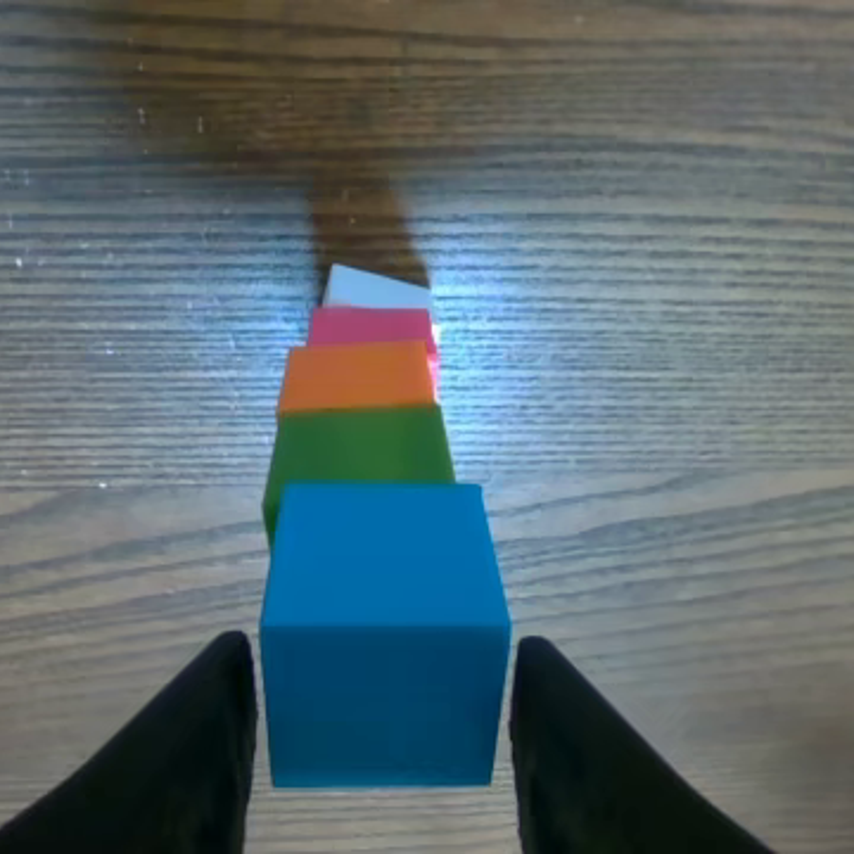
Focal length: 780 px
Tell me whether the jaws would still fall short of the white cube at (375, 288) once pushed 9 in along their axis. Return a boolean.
False
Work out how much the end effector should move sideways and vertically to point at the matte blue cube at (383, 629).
0.0 in left and 0.7 in up should do it.
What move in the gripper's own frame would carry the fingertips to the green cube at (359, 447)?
0.2 in left, 0.7 in up and 1.1 in forward to get there.
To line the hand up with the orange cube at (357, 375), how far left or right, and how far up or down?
Move the gripper 0.2 in left and 0.8 in up.
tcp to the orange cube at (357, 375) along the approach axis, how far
The orange cube at (357, 375): 1.9 in.
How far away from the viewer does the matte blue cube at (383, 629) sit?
I'd estimate 3.1 in.
